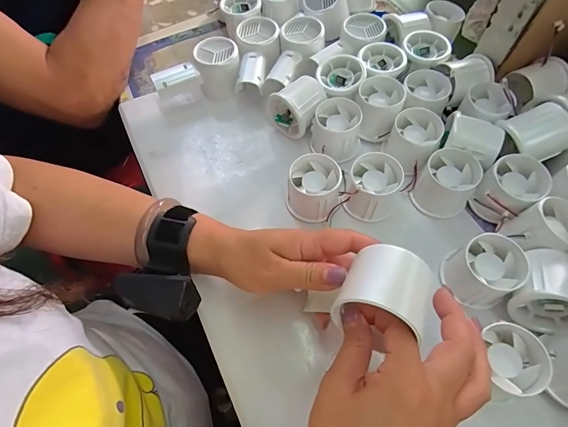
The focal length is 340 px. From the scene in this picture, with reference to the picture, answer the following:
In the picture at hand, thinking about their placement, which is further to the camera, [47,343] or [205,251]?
[205,251]

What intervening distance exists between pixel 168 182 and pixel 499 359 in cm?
36.3

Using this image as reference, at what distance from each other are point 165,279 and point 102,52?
1.174ft

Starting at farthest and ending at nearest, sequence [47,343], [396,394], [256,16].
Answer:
[256,16] → [47,343] → [396,394]

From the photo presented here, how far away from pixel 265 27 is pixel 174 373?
43.5cm

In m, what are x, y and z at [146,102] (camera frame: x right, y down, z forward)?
(-0.184, -0.149, 0.453)

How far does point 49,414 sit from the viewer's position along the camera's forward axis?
0.626 ft

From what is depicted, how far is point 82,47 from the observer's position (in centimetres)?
44.2

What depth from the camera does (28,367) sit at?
0.627ft

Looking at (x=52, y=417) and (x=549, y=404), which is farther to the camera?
(x=549, y=404)

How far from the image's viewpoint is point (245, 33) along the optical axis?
1.437ft

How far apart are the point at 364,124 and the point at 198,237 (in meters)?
0.224

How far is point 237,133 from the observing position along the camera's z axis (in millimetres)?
420

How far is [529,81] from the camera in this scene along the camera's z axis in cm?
37.7

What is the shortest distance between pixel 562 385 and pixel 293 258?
8.85 inches

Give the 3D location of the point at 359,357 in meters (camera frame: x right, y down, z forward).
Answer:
(0.048, 0.092, 0.215)

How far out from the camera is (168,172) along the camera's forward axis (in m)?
0.400

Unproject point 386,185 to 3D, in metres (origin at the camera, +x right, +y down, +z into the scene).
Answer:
(0.102, -0.028, 0.335)

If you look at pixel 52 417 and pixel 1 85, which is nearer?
pixel 52 417

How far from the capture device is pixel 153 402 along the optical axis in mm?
310

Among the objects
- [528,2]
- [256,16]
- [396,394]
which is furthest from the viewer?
[256,16]

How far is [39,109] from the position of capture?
41.4 centimetres

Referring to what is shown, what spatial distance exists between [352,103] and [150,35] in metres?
0.345
